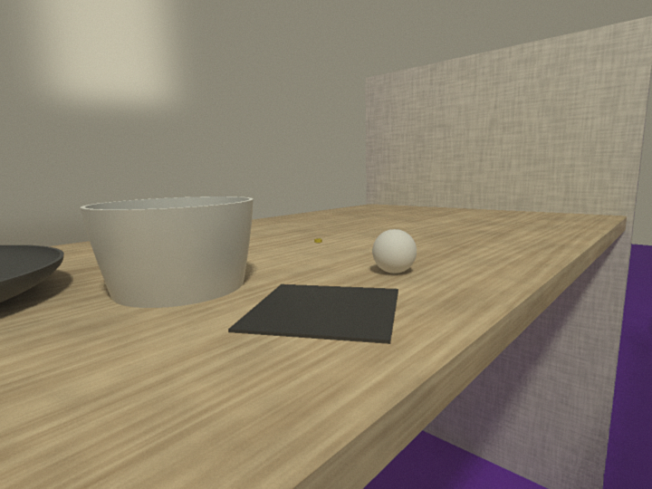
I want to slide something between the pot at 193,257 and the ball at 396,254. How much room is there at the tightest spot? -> Around 0.12 m.
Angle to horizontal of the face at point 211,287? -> Around 78 deg.
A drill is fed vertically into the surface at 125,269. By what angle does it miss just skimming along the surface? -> Around 11 deg.
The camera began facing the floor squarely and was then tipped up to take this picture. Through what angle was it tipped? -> Around 79 deg.
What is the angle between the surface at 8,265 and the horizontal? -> Around 28 deg.
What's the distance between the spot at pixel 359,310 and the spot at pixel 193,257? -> Around 0.13 m.
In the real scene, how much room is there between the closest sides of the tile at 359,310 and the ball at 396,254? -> Around 0.04 m.
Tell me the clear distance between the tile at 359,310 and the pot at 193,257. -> Around 0.03 m.
